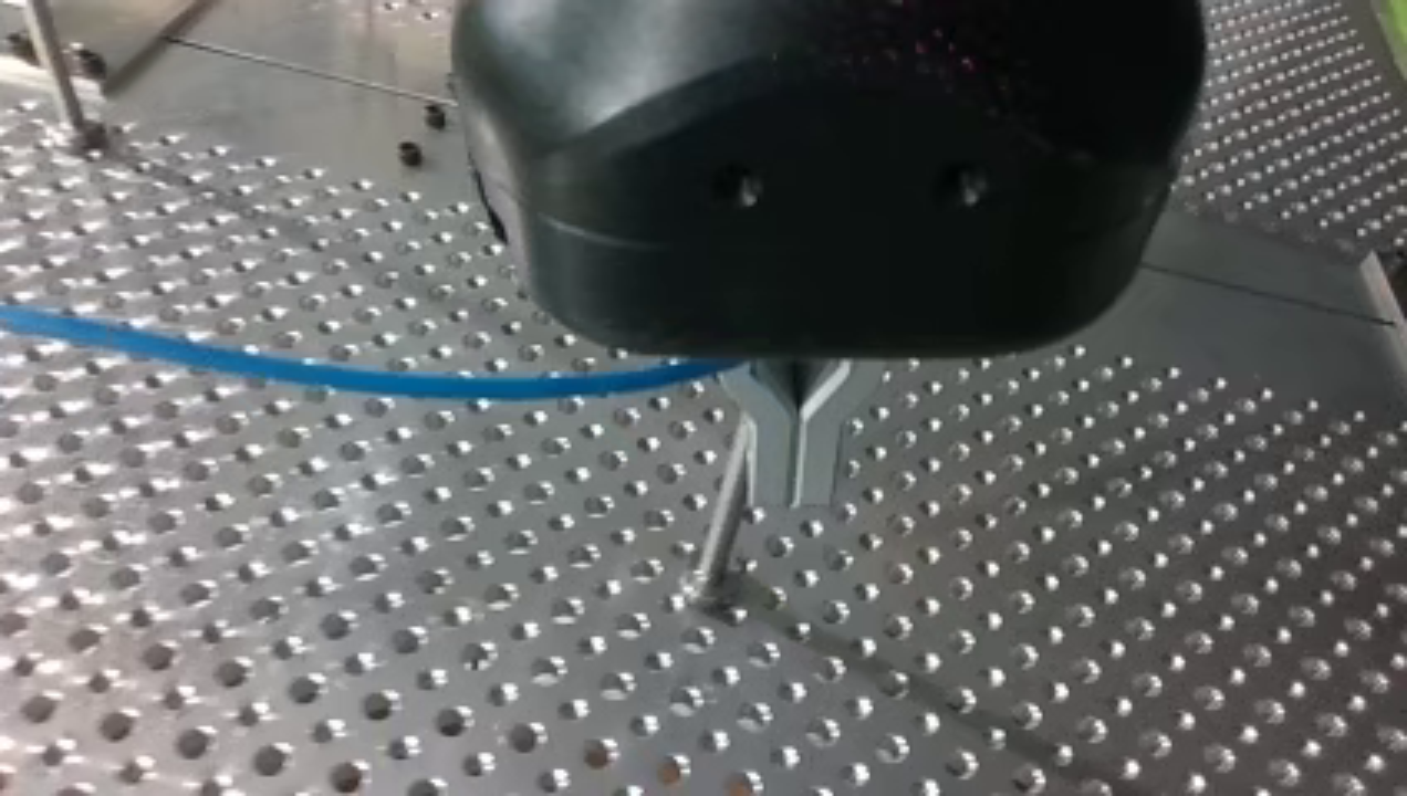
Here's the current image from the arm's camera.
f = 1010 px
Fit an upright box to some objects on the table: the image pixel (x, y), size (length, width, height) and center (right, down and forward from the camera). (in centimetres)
1. metal post: [708, 585], [1.4, 1.1, 6.1], [0.5, 3.8, 28.9] cm

